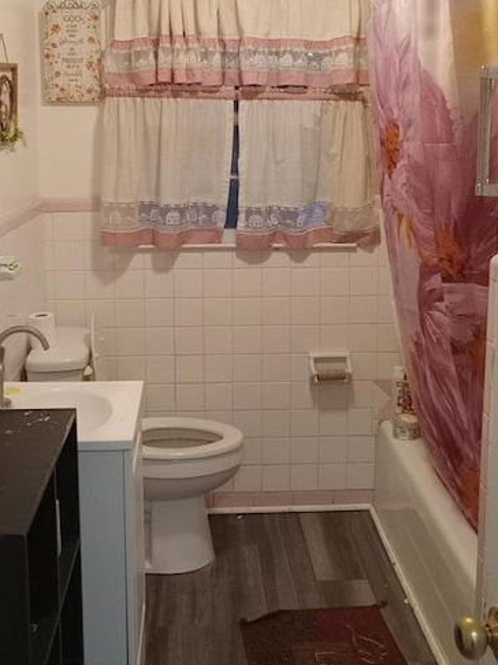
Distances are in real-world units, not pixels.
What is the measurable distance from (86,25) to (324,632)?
2.29 metres

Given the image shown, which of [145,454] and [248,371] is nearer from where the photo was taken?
[145,454]

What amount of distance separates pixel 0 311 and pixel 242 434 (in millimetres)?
1134

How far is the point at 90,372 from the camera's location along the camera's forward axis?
9.82 feet

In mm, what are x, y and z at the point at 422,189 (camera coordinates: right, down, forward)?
(496, -411, 2474)

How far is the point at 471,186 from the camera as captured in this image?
224 centimetres

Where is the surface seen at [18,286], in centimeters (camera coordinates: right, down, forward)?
(-78, -15, 289)

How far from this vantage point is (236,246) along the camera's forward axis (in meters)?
3.41

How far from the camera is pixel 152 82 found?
317 cm

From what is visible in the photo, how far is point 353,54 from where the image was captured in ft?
10.5

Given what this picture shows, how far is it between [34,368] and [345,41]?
5.41ft

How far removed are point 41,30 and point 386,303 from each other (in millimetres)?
1729

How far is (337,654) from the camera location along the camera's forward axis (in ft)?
9.01

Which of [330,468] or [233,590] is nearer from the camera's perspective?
[233,590]

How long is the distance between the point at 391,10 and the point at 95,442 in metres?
1.59

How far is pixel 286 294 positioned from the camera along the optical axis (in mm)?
3479

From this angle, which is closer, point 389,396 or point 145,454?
point 145,454

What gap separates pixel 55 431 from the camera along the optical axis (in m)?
1.84

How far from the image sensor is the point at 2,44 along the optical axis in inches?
103

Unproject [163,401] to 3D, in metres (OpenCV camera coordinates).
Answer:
(-0.35, 0.28, 3.56)

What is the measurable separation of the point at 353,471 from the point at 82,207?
5.07 feet
